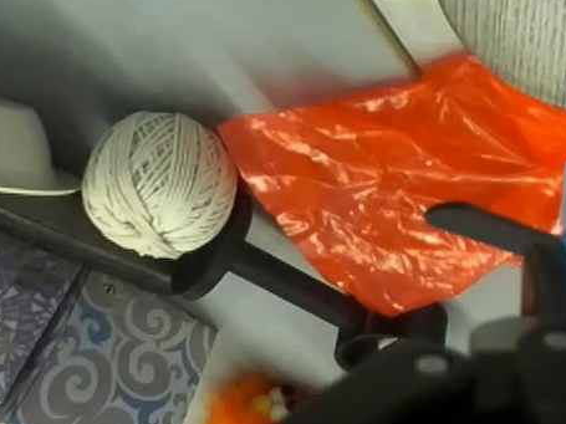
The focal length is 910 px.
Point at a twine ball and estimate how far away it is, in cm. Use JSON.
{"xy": [159, 182], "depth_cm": 46.6}
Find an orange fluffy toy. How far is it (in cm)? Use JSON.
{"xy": [254, 403], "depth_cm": 69.4}
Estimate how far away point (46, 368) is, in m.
0.568
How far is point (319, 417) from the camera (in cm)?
10.9
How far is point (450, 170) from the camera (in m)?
0.465
